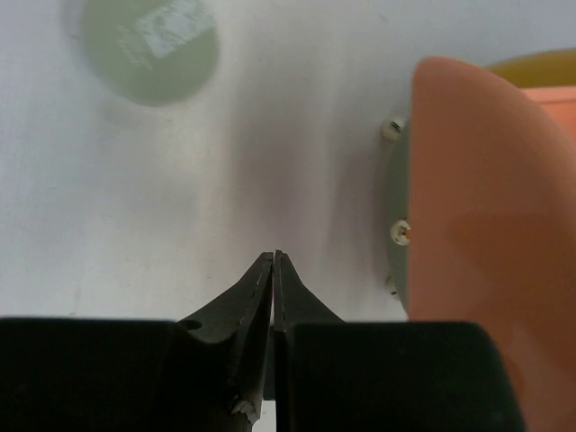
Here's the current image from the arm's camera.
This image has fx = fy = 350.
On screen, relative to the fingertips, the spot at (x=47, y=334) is lower.
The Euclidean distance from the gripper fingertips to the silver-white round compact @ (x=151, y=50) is 6.0 in.
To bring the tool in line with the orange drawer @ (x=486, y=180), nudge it right.
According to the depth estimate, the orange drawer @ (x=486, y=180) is 4.0 in from the camera.
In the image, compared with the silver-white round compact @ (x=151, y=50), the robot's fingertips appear lower.
